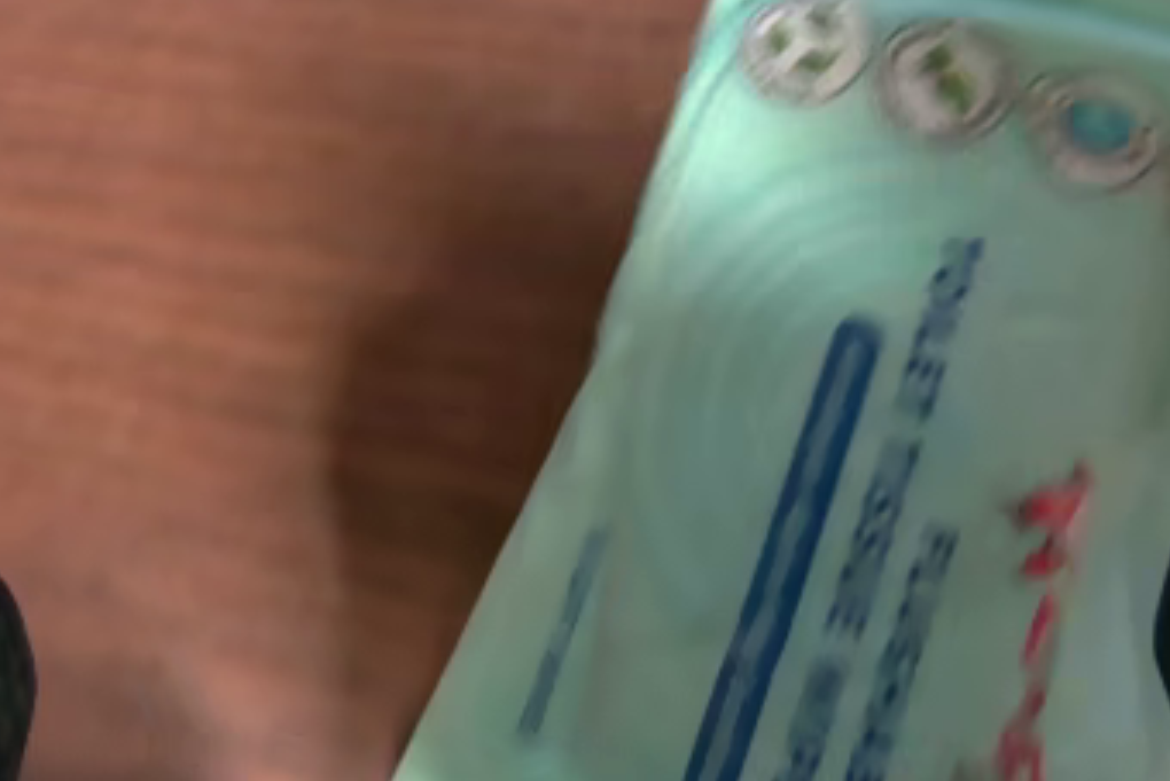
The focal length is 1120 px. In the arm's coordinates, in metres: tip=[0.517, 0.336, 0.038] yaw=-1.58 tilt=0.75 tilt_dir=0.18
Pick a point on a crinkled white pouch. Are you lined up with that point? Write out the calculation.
Crinkled white pouch: at (1054, 149)
Spot straight below the gripper: (622, 641)
Gap right in the picture ≈ 0.054 m
Gap up in the picture ≈ 0.058 m
Picture right, in the arm's axes = (cos(yaw), sin(yaw)) = (cos(-1.58), sin(-1.58)) = (-0.009, -1.000)
Picture up, in the arm's axes = (-sin(yaw), cos(yaw)) = (1.000, -0.009)
Move = gap right × picture right + gap up × picture up = 0.054 × (-0.009, -1.000) + 0.058 × (1.000, -0.009) = (0.058, -0.055) m
New position = tip + move = (0.517, 0.336) + (0.058, -0.055) = (0.575, 0.281) m
Length of the move = √(0.058² + (-0.055)²) = 0.080 m
Lined up (within 0.02 m)? 0.080 ≥ 0.02, so no
